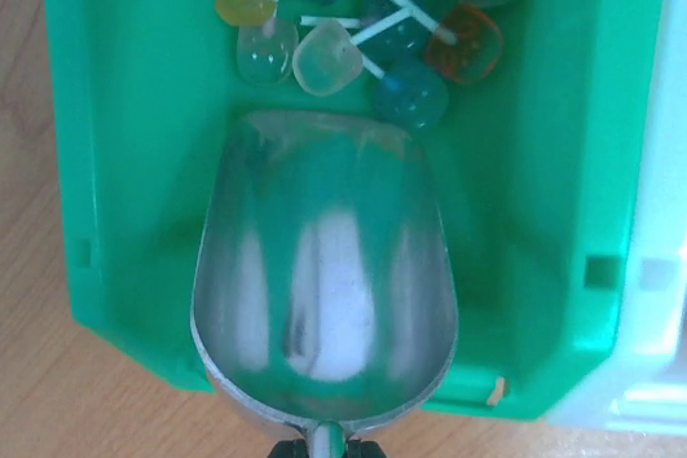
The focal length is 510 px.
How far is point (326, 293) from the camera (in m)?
0.123
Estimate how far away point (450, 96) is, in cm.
16.4
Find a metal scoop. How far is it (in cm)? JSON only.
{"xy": [324, 299], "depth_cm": 12.2}
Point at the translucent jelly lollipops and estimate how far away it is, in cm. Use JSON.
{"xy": [333, 57], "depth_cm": 16.0}
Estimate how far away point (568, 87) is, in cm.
11.0
